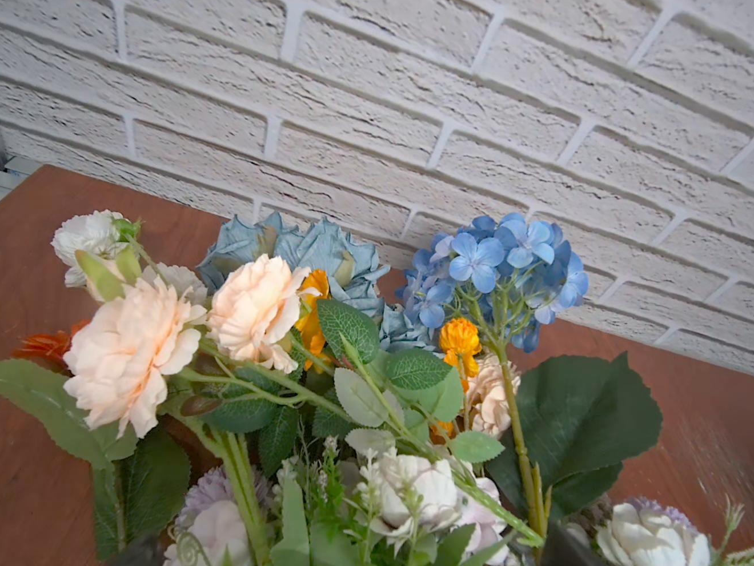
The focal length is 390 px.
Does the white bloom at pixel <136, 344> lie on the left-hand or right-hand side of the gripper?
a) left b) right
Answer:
a
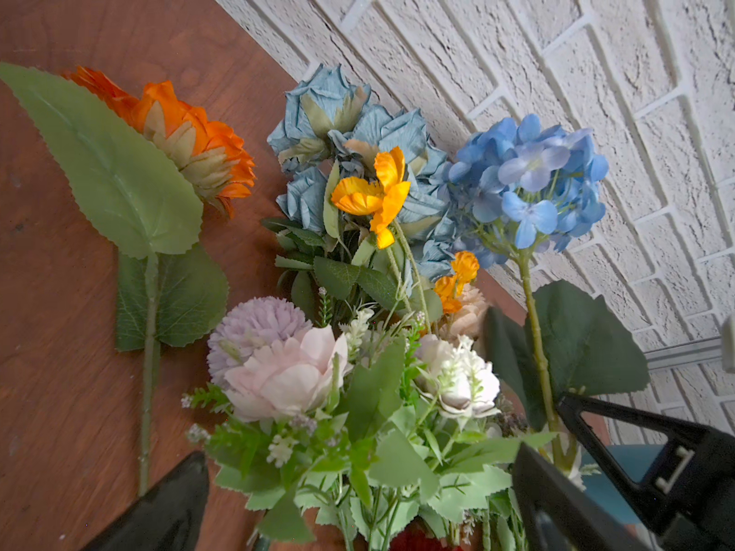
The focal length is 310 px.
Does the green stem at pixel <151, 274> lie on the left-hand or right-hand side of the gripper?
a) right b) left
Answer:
b
